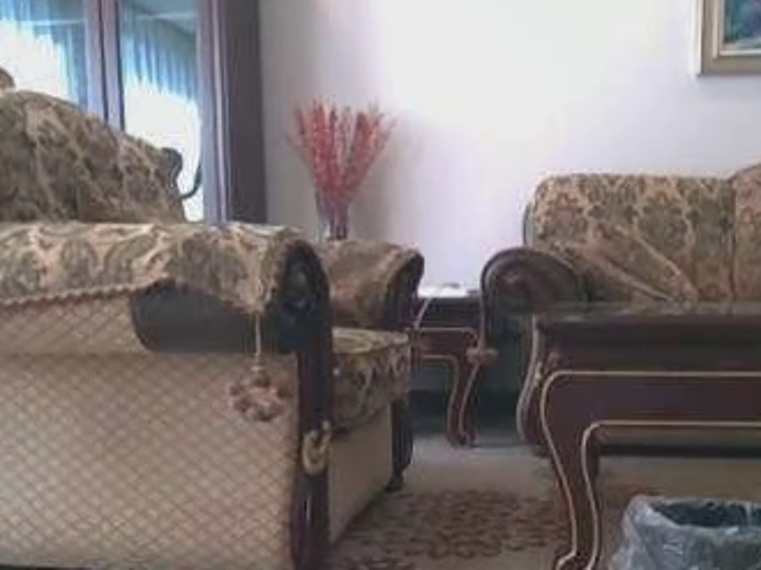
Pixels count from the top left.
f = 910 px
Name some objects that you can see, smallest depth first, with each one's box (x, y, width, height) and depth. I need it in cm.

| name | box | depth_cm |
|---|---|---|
| beige cushion | [332, 328, 78, 104] | 188.4 |
| wooden side table | [410, 291, 86, 154] | 298.6 |

